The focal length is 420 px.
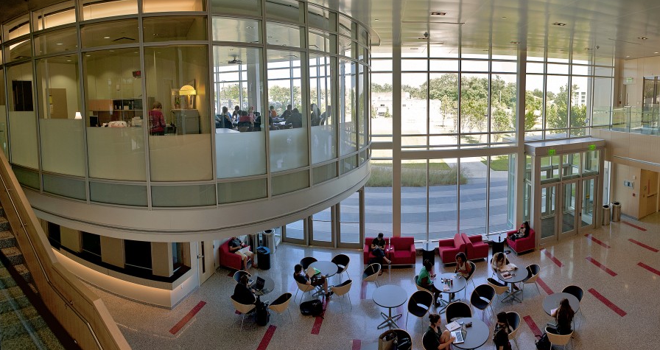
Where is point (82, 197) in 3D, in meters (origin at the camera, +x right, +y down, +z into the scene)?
(-4.33, 0.39, 7.53)

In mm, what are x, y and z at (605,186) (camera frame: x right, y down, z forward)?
(12108, 484, 17881)

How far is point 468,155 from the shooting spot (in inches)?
553

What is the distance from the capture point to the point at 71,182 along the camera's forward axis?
7.60 metres

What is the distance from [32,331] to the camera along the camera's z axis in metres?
4.37

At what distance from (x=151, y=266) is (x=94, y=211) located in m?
3.62

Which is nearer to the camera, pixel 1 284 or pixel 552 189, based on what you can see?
pixel 1 284

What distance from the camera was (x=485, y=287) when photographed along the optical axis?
31.7ft

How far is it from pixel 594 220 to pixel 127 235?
16.0 metres

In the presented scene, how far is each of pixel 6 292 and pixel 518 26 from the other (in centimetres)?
1079

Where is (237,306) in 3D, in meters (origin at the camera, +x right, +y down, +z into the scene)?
(-2.00, 2.87, 9.19)

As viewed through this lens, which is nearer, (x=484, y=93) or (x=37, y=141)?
(x=37, y=141)

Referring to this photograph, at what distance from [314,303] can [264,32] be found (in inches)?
242

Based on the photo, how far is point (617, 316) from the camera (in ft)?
30.0

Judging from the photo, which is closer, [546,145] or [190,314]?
[190,314]

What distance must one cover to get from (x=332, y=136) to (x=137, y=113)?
11.9 feet

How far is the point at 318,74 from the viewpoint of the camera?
8230mm

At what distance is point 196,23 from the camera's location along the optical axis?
267 inches

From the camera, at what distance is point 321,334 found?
8965 mm

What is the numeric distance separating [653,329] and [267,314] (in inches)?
326

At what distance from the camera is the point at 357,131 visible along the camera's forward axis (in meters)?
9.95

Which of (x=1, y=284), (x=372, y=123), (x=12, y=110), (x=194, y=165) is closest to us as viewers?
(x=1, y=284)

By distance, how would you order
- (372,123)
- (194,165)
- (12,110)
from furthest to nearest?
(372,123) > (12,110) > (194,165)
